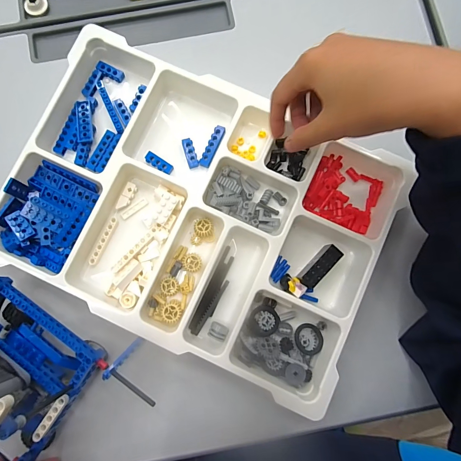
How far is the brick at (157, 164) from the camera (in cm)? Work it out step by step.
Edges: (145, 155), (171, 172)
Real span ≈ 3.4 cm
Span in pixels = sqrt((171 - 145)^2 + (172 - 155)^2) = 31 px
Focal length ≈ 300 px
Distance from the camera = focal length * real span / span in pixels = 300 * 3.4 / 31 = 32.9 cm
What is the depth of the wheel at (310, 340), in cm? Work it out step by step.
Edges: (309, 323), (309, 356)
Real span ≈ 3.4 cm
Span in pixels = 356 - 323 = 33 px
Distance from the camera = focal length * real span / span in pixels = 300 * 3.4 / 33 = 30.9 cm
